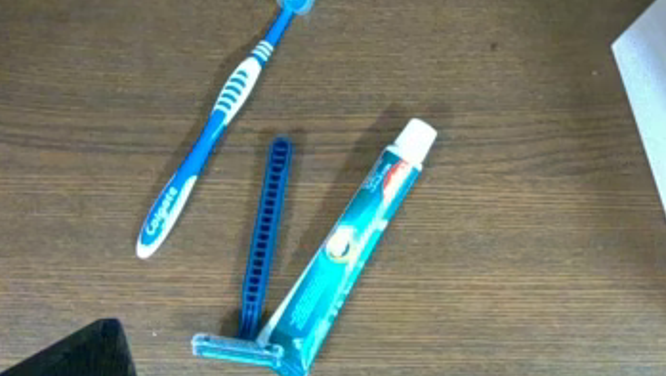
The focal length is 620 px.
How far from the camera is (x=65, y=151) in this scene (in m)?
0.357

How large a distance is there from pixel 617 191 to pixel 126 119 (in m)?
0.272

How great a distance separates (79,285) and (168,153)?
0.259ft

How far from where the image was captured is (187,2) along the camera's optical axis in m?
0.364

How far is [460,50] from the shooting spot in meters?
0.346

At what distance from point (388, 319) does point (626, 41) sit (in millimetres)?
201

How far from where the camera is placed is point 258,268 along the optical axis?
1.083ft

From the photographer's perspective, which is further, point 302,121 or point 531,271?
point 302,121

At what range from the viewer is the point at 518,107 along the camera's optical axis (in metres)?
0.338

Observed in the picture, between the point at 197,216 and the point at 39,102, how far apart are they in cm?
10.9

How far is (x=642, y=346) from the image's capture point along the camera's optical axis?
12.36 inches

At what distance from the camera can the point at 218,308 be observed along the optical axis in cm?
33.8

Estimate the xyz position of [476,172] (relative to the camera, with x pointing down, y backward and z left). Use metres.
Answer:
(-0.008, -0.335, -0.079)

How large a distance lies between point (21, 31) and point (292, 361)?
0.775 feet

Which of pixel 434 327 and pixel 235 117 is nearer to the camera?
pixel 434 327

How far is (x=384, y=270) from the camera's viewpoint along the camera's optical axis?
332 millimetres

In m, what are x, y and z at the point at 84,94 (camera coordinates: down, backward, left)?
(-0.052, -0.361, 0.133)

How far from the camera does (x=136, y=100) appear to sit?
358 mm

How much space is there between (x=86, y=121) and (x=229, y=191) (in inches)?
3.45

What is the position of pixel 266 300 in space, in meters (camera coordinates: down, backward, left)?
(0.057, -0.335, 0.032)
